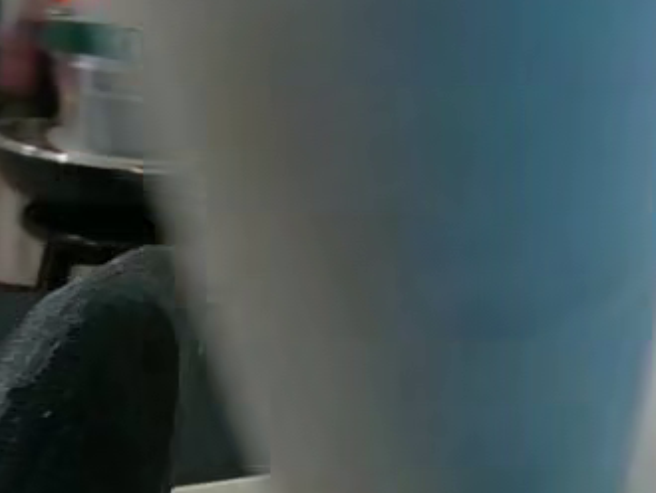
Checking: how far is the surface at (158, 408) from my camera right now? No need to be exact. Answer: Somewhere near 3 inches.
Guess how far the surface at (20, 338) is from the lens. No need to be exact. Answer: Around 3 inches.
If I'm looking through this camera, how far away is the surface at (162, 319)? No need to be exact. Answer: The camera is 3 inches from the surface at (162, 319).
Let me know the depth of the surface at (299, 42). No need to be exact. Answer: Roughly 3 inches from the viewpoint.
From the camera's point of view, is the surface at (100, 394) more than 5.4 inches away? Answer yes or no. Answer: no
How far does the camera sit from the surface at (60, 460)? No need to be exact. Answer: That's 3 inches.
